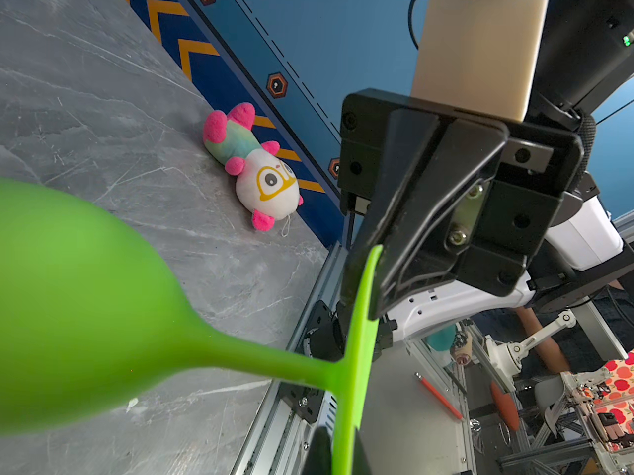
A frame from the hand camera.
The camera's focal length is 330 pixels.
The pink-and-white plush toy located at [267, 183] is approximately 3.9 in in width.
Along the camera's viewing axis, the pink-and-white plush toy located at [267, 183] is 21.4 in out.
